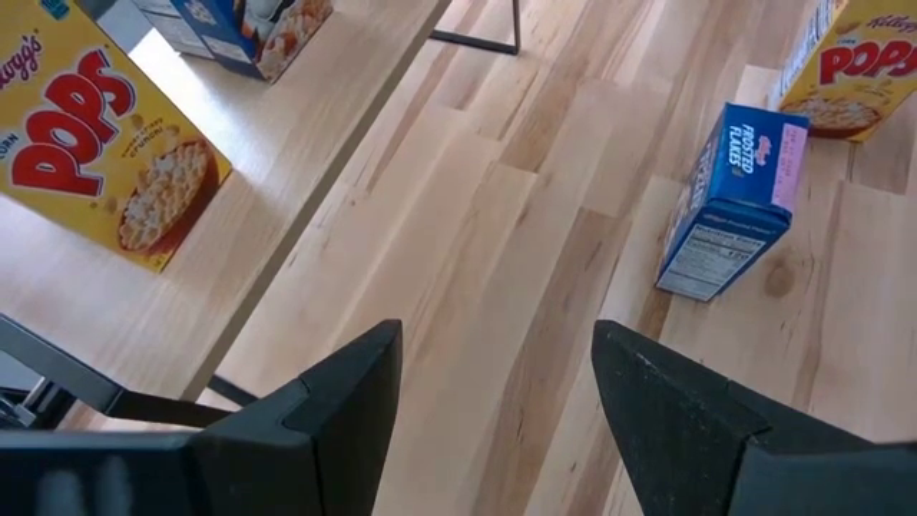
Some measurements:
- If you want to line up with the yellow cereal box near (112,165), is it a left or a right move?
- left
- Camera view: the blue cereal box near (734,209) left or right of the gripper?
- right
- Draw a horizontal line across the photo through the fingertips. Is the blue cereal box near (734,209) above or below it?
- above
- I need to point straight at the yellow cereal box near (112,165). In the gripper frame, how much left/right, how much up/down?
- 6 in to the left, then 1 in up
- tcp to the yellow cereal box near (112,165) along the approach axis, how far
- about 4 in
